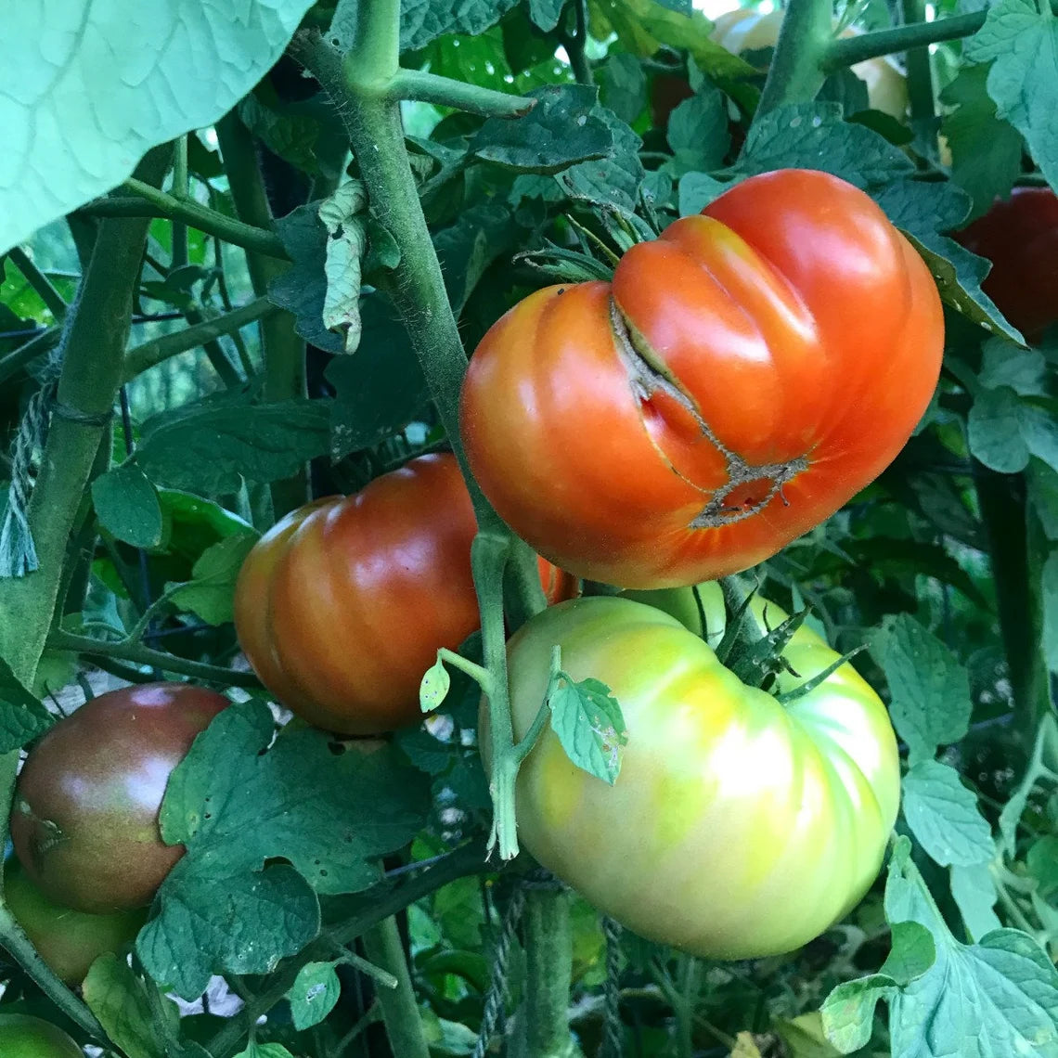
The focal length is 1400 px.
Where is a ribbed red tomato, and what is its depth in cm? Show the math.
Pixel: (705, 385)
Endpoints: (494, 504), (922, 266)
Size in pixels = √((922 - 494)² + (504 - 266)²) = 490 px
True size ≈ 9.6 cm
Distance = focal length × true size / size in pixels = 1400 × 9.6 / 490 = 27.4 cm
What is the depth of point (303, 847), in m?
0.35
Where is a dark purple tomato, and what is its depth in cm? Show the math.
Pixel: (106, 795)
Endpoints: (55, 901), (163, 684)
Size in pixels = √((163 - 55)² + (901 - 684)²) = 242 px
True size ≈ 6.3 cm
Distance = focal length × true size / size in pixels = 1400 × 6.3 / 242 = 36.4 cm
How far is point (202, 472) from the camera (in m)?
0.37
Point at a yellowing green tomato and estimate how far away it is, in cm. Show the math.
Pixel: (704, 780)
Endpoints: (508, 660), (873, 879)
Size in pixels = √((873 - 508)² + (879 - 660)²) = 426 px
True size ≈ 8.9 cm
Distance = focal length × true size / size in pixels = 1400 × 8.9 / 426 = 29.2 cm
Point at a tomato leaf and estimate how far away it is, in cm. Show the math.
Pixel: (263, 826)
Endpoints: (148, 970), (380, 746)
Size in pixels = √((380 - 148)² + (970 - 746)²) = 322 px
True size ≈ 8.3 cm
Distance = focal length × true size / size in pixels = 1400 × 8.3 / 322 = 36.1 cm
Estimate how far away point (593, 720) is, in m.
0.27
